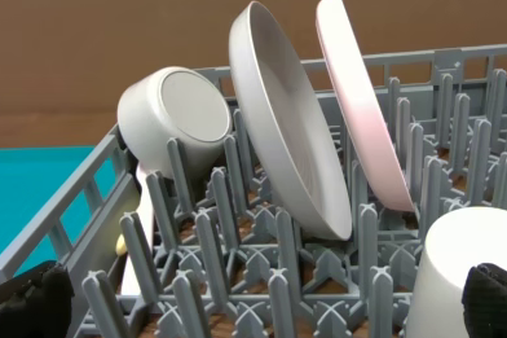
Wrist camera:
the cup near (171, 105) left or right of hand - Left
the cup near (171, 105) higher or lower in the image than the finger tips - Higher
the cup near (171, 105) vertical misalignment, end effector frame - Down by 2.7 inches
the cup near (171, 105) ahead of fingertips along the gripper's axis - 11.3 inches
